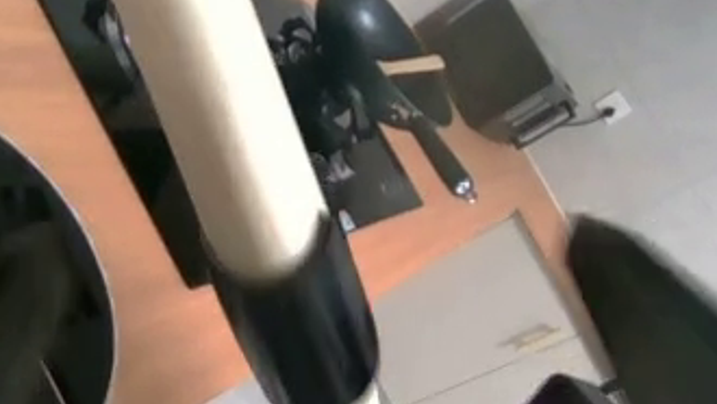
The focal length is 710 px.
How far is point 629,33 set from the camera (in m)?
2.301

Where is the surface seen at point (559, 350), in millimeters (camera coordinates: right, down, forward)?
(647, 488, 2341)

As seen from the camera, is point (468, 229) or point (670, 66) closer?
point (468, 229)

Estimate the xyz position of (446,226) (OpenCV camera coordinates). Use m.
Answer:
(0.169, 0.052, 1.419)

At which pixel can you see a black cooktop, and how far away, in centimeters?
[148,163], 67.1 centimeters

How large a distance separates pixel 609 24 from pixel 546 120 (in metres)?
0.418

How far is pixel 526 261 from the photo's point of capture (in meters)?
2.293

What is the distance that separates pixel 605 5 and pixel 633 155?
1.530 ft

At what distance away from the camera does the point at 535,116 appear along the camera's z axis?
2084 millimetres

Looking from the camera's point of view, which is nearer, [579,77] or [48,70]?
[48,70]

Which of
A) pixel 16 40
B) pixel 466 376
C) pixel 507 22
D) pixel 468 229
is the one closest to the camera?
pixel 16 40

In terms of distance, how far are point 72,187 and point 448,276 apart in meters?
1.926

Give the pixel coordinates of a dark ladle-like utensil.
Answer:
(359, 16)

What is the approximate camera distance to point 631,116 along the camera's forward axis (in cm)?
231.8

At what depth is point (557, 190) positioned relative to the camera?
7.877ft

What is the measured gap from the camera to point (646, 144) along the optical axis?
231.3cm

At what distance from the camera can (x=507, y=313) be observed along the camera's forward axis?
2.342 meters

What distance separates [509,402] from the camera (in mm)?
2374

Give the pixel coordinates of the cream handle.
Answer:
(205,70)

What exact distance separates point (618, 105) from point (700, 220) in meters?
0.432
